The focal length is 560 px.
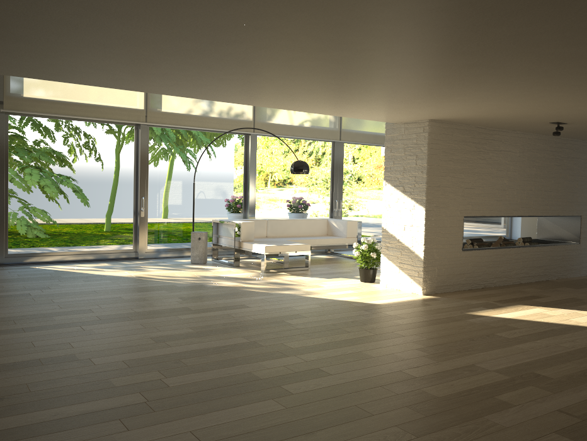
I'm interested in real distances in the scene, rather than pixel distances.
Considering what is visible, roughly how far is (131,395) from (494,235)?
12.2m

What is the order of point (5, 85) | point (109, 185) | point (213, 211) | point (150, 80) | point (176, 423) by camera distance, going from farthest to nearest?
point (213, 211), point (109, 185), point (5, 85), point (150, 80), point (176, 423)

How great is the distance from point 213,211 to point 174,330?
5037 millimetres

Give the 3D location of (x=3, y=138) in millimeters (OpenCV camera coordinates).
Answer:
(-3932, -1111, 7587)

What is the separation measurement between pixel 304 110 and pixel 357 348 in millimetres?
2648

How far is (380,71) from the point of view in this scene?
378 cm

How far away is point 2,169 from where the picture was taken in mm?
7599

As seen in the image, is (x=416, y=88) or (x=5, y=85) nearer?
(x=416, y=88)

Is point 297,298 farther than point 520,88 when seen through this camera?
Yes

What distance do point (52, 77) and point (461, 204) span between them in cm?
451

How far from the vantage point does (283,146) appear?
32.6ft

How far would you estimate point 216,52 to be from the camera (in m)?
3.37

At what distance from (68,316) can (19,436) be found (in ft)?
7.94

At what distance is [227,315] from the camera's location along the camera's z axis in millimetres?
4999

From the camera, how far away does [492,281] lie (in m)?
6.93

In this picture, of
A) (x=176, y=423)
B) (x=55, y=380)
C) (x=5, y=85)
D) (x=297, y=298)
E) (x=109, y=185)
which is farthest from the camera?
(x=109, y=185)

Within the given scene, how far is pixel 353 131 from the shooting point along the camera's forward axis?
1073cm

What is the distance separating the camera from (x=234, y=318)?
4911mm

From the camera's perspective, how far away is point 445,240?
6.40 m

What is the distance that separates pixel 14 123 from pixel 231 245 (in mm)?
3439

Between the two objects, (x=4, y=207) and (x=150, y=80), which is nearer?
(x=150, y=80)

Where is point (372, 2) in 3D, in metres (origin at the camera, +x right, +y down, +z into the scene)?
(0.34, -0.94, 2.41)

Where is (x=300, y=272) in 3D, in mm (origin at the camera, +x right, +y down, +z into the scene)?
(92, 718, 7775)
